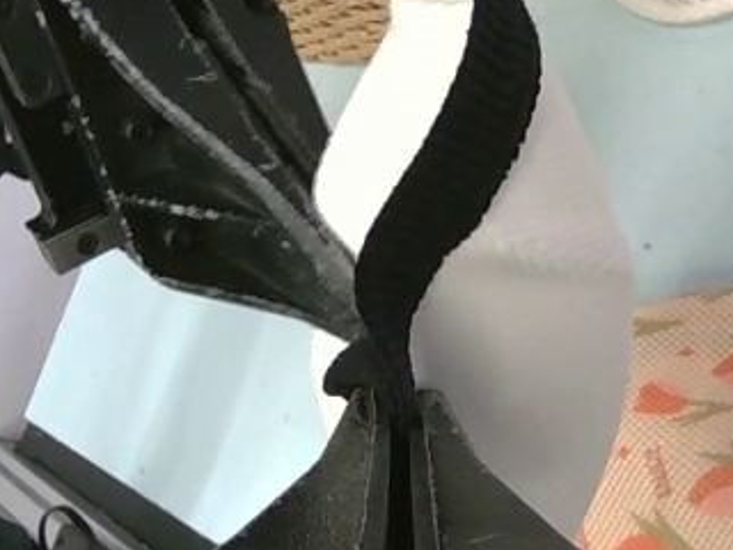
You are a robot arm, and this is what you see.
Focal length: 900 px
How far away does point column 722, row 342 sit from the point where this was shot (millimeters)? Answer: About 378 mm.
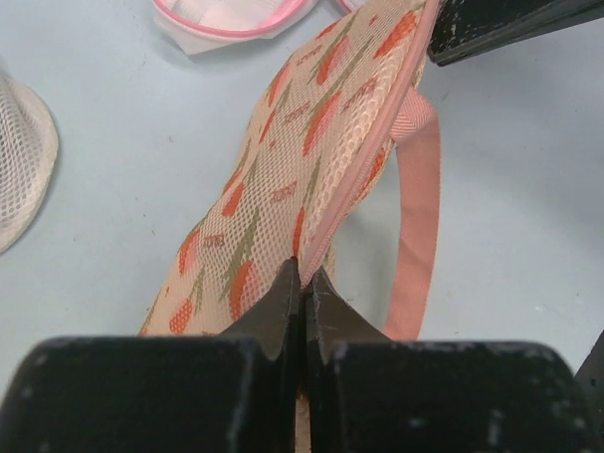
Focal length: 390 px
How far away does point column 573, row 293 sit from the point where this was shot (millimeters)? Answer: About 238 mm.
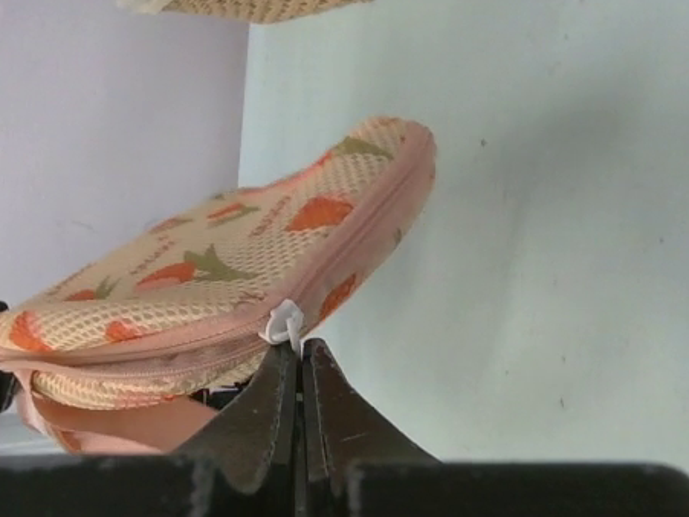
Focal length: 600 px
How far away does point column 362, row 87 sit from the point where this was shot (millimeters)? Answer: About 481 mm.
